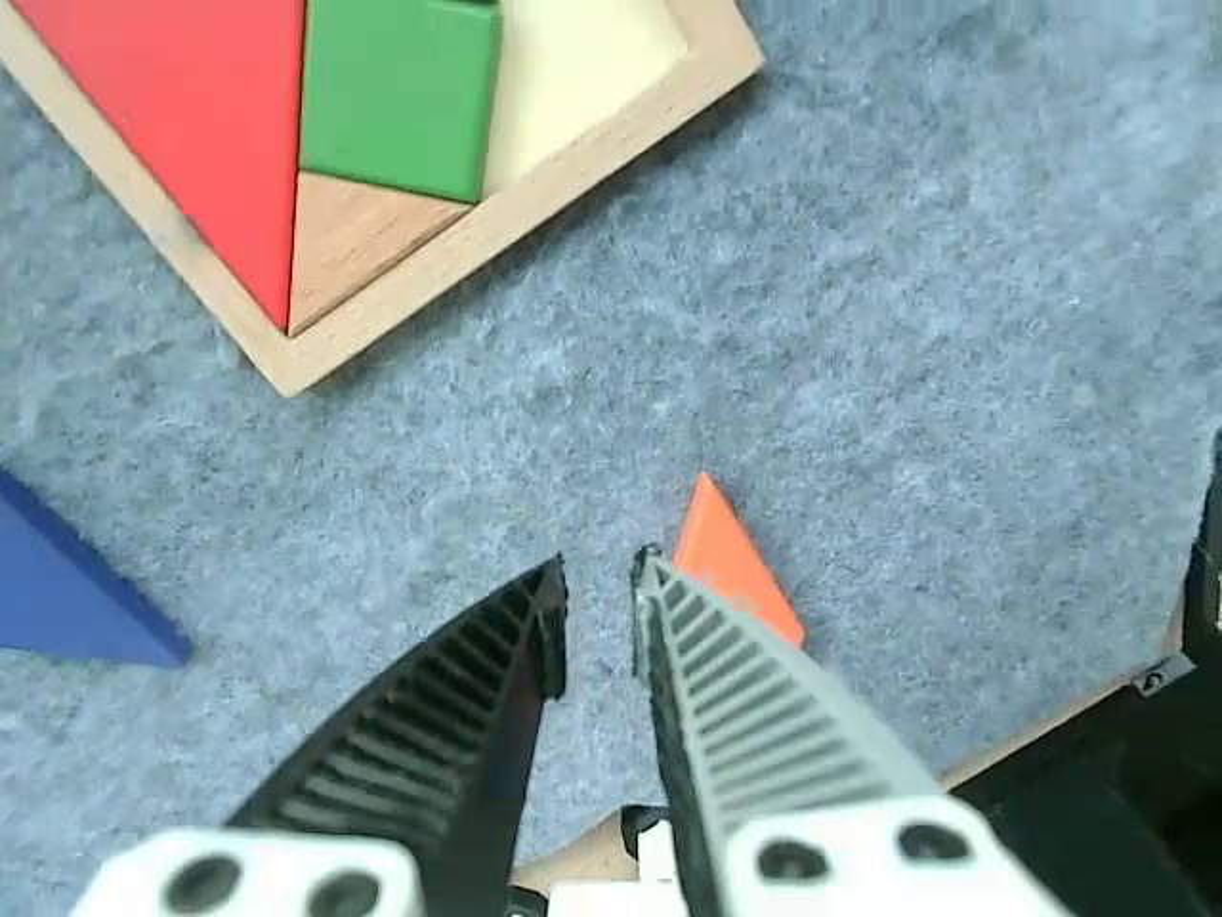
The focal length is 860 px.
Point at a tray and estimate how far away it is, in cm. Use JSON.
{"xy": [575, 176], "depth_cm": 17.1}
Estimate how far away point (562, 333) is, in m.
0.19
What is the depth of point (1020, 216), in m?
0.18
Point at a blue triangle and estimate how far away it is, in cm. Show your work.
Location: (67, 595)
Opposite edges: (14, 648), (100, 556)
Size in the image = √((100 − 14)² + (648 − 556)²) = 126 px
Real size ≈ 3.2 cm
Depth = focal length × real size / size in the image = 860 × 3.2 / 126 = 21.8 cm
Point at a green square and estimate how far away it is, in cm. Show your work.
Location: (398, 98)
Opposite edges: (304, 89), (489, 101)
Size in the image = √((489 − 304)² + (101 − 89)²) = 185 px
Real size ≈ 3.5 cm
Depth = focal length × real size / size in the image = 860 × 3.5 / 185 = 16.3 cm
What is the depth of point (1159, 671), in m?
0.21
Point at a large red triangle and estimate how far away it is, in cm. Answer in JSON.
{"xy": [201, 134], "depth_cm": 16.8}
